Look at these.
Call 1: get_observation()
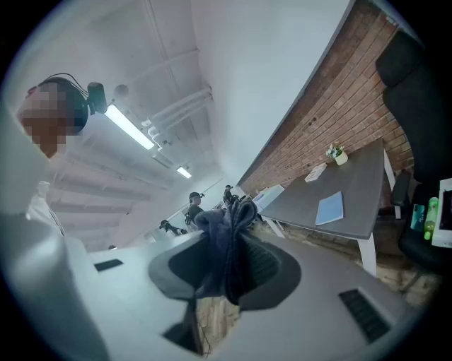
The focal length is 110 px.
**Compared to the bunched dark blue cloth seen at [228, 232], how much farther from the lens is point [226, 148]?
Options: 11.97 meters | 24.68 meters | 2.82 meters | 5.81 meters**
2.82 meters

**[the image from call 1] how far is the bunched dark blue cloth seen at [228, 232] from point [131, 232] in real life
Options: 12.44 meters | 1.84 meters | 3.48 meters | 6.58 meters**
6.58 meters

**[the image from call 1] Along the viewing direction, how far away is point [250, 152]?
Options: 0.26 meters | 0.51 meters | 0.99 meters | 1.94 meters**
1.94 meters

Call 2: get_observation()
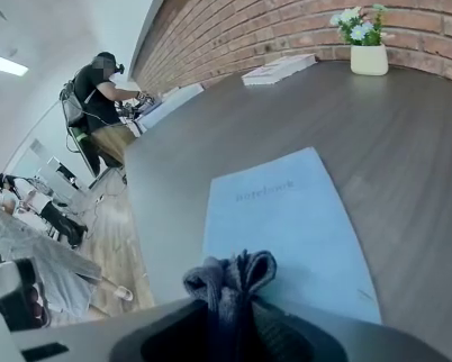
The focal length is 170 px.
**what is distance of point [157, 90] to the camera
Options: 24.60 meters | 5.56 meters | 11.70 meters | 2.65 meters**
2.65 meters

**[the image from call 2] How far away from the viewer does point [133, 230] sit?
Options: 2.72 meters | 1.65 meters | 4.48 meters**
1.65 meters

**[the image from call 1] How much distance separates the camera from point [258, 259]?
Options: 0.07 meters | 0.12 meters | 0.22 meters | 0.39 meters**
0.07 meters

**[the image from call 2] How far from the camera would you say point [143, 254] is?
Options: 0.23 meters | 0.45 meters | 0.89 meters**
0.23 meters

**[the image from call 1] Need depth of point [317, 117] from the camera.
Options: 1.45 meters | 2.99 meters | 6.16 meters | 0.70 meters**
0.70 meters

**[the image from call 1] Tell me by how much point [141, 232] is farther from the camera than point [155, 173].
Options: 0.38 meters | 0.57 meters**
0.57 meters

